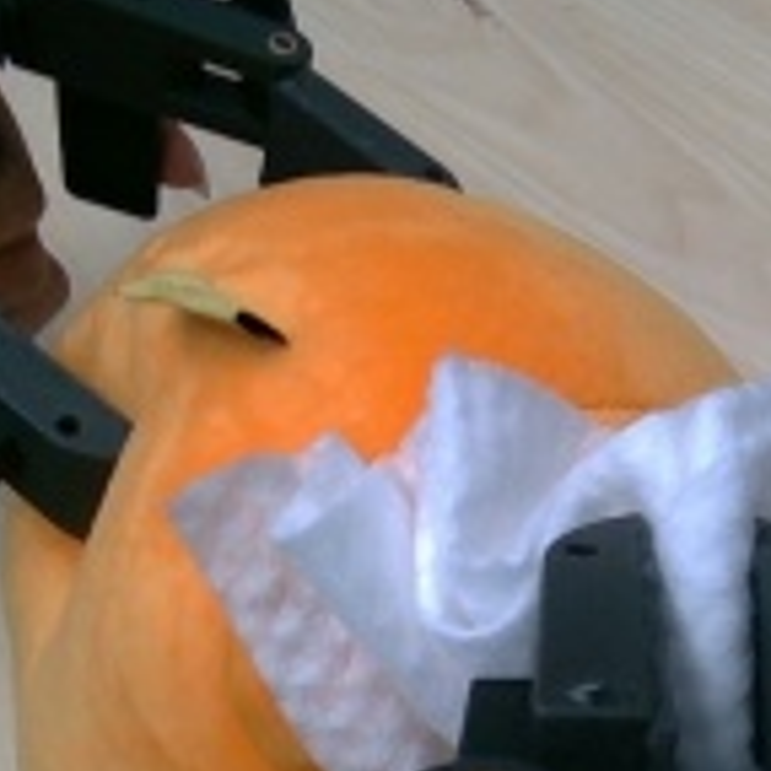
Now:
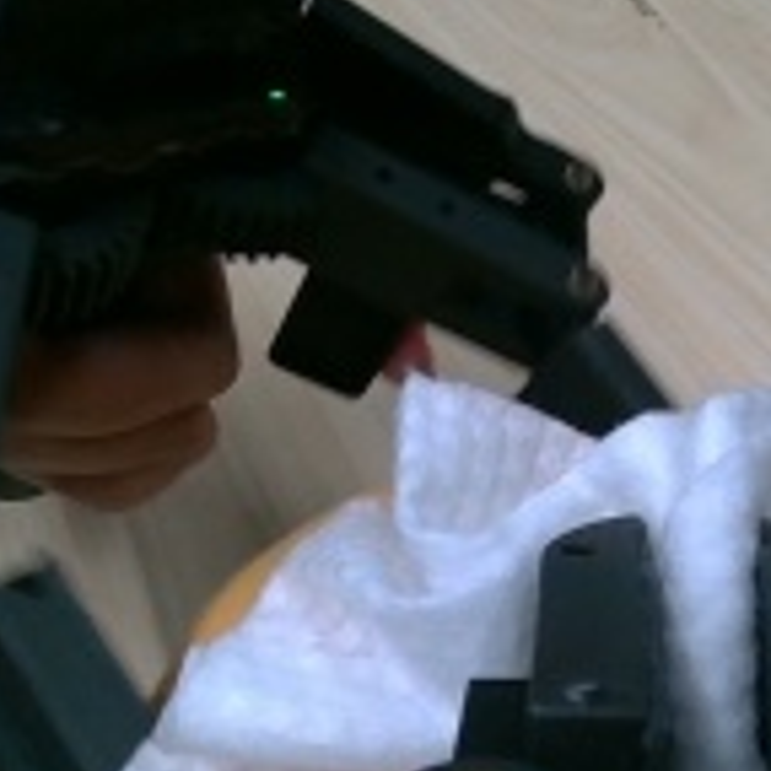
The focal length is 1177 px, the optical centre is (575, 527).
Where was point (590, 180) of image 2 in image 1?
moved
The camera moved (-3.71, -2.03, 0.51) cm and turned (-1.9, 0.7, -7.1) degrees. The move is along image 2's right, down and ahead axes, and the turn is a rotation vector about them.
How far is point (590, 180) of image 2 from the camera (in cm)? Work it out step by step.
Same point in image 1: it moved, so can't triangulate
Depth by eye ≈ 19.3 cm
